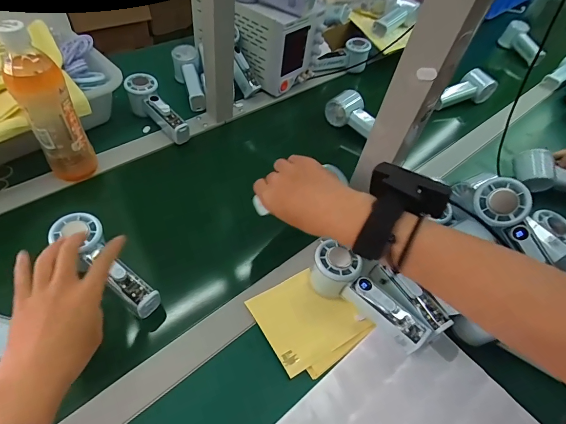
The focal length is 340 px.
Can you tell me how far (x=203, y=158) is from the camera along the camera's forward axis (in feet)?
3.205

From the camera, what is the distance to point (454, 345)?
420 mm

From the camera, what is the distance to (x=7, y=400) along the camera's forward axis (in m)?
0.237

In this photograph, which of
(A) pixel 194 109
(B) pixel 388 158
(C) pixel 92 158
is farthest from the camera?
(A) pixel 194 109

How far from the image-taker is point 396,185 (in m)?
0.310

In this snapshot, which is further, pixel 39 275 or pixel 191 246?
pixel 191 246

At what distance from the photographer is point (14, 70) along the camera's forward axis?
0.375 metres

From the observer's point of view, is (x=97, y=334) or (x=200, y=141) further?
(x=200, y=141)

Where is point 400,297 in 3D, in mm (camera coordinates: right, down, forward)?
(138, 101, 408)

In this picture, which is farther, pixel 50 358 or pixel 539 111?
pixel 539 111

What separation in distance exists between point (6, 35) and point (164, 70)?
0.364 m

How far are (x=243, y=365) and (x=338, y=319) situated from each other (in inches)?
5.06

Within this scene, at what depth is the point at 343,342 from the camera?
40.7 cm

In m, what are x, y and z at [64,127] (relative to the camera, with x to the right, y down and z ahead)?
(-0.293, -0.114, 0.441)

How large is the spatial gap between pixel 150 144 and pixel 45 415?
0.440 meters

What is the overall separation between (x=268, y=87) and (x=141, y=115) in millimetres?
257

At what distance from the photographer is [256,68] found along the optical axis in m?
0.696

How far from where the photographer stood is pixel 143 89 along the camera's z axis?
588mm

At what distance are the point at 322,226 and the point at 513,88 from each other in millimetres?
887

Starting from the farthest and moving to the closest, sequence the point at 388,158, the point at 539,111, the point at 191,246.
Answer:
the point at 191,246
the point at 539,111
the point at 388,158

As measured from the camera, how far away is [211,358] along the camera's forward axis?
40.3 centimetres

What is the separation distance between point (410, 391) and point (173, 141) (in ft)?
1.660

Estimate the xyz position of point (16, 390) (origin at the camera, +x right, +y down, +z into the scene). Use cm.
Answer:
(-19.9, 13.3, 24.3)
